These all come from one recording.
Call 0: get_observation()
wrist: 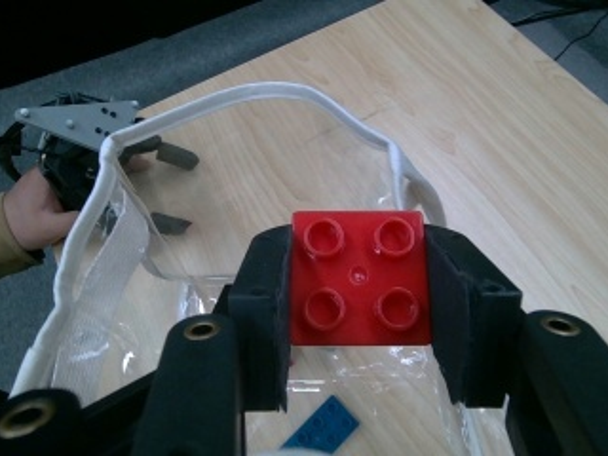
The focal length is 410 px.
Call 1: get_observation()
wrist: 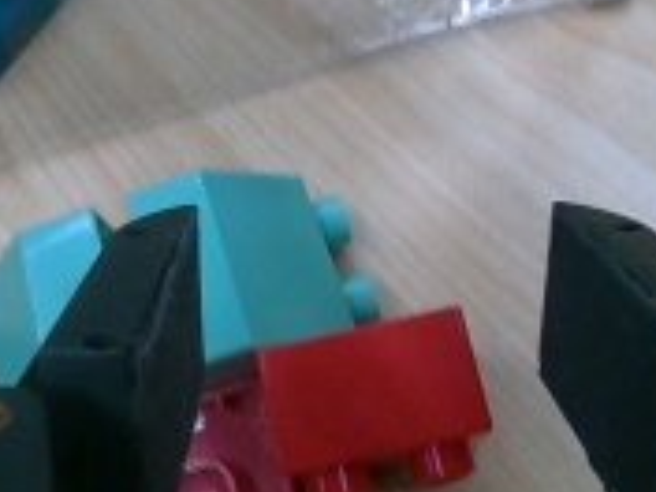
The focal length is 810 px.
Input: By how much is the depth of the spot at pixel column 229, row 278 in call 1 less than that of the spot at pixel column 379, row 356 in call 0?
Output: 22.6 cm
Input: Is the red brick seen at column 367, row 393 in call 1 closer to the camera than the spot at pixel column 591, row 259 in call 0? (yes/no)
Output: Yes
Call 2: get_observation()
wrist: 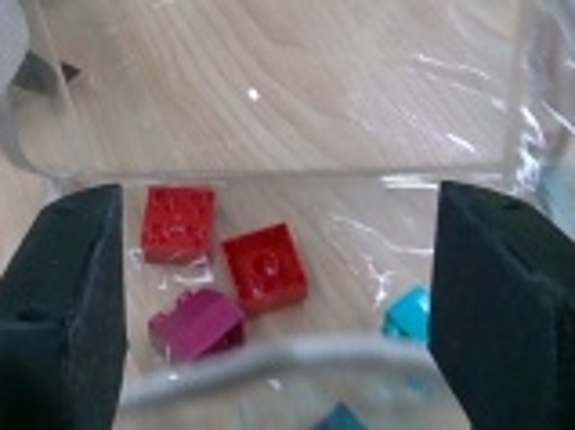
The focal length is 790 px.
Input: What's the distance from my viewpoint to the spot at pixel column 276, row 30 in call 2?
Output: 42.5 cm
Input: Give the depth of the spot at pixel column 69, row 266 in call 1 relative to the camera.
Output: 12.8 cm
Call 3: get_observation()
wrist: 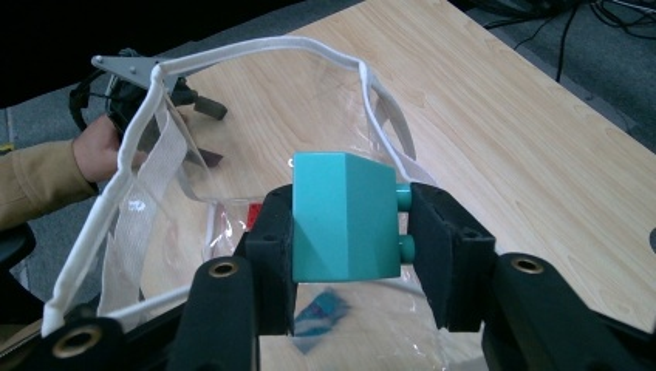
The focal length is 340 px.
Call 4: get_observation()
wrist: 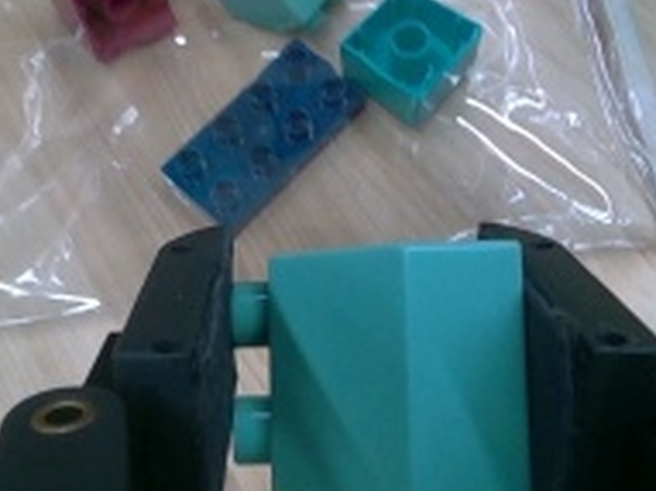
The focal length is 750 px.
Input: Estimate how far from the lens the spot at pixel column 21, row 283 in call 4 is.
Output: 23.4 cm
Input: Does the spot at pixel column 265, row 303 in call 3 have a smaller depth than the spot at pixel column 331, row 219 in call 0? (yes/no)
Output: Yes
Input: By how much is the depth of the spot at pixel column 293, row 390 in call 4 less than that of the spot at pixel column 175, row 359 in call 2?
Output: 22.3 cm
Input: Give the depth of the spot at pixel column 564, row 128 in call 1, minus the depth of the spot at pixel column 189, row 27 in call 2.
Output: -26.4 cm
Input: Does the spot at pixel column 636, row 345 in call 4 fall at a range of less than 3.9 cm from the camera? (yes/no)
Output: No
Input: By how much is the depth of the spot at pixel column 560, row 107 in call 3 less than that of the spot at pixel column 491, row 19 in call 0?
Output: 7.0 cm
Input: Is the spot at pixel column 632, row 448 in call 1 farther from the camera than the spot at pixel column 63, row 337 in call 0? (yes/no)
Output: No
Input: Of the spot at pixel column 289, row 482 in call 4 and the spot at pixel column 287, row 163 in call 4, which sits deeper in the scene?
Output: The spot at pixel column 287, row 163 in call 4
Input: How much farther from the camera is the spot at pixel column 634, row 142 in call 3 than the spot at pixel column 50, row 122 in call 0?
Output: 10.4 cm
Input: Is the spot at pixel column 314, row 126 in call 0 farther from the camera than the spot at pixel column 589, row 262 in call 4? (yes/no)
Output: Yes
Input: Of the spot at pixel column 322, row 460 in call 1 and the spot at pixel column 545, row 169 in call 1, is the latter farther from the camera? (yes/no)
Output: Yes
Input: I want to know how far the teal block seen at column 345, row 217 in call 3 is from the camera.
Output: 8.5 cm
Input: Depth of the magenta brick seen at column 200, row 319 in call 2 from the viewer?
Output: 32.3 cm
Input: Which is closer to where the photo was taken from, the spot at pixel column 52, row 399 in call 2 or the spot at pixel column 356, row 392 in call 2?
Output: The spot at pixel column 52, row 399 in call 2
